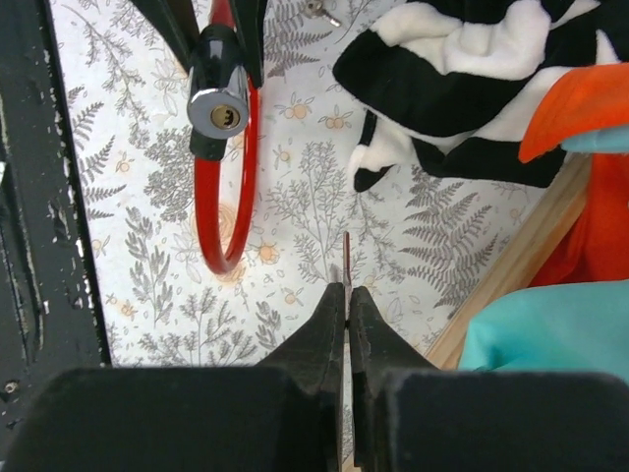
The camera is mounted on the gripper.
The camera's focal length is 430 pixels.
distance from camera to pixel (135, 79)?
15.0 inches
Tell me the distance from the camera to pixel (160, 96).
15.1 inches
What depth would a depth sensor at the camera report for pixel (615, 300)?
8.2 inches
What is the distance between the camera and pixel (444, 67)?
12.6 inches
